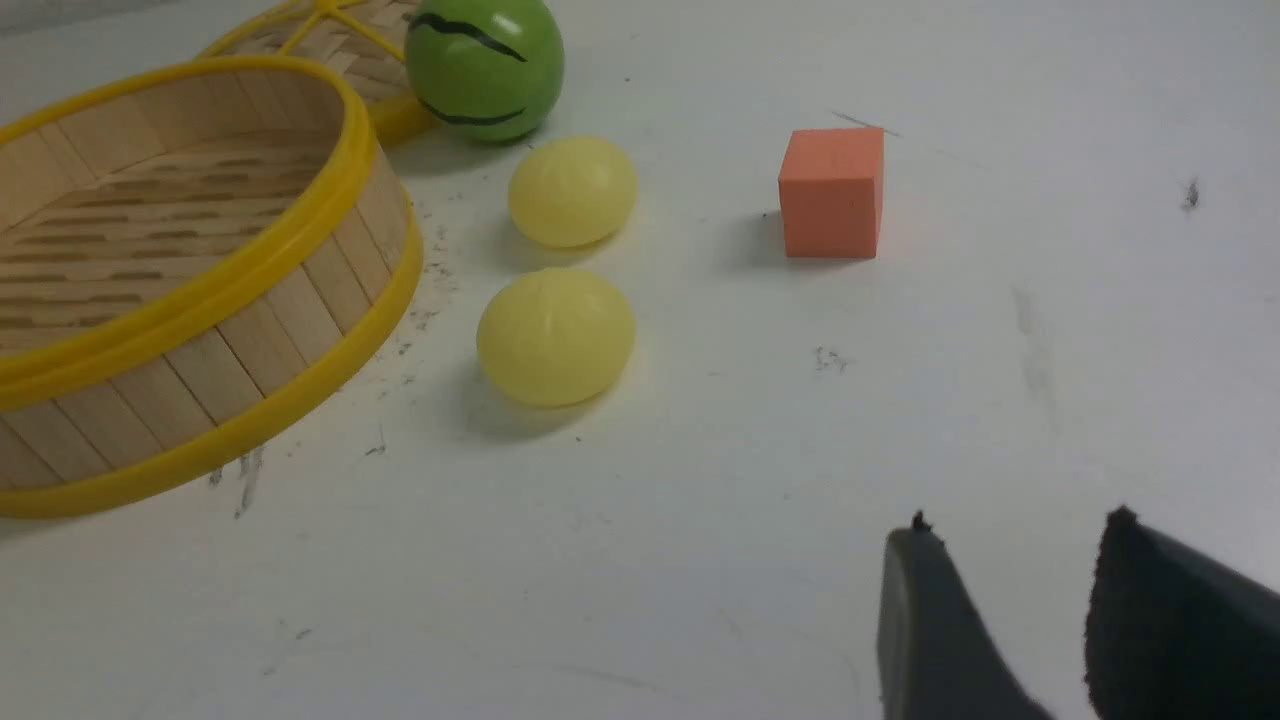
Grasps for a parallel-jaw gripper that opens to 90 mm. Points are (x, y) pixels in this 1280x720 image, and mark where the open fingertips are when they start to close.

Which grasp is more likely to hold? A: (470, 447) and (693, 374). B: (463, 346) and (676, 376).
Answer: B

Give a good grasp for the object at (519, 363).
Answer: [[460, 396], [666, 323]]

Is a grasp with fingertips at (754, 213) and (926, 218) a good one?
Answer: Yes

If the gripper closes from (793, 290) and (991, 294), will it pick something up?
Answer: No

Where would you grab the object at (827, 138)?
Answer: [[763, 215], [913, 214]]

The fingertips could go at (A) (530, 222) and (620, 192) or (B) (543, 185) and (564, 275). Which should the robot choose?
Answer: B

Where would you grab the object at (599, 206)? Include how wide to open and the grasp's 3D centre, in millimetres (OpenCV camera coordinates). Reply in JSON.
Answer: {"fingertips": [[499, 265], [666, 179]], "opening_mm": 82, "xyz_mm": [-31, -65, 379]}

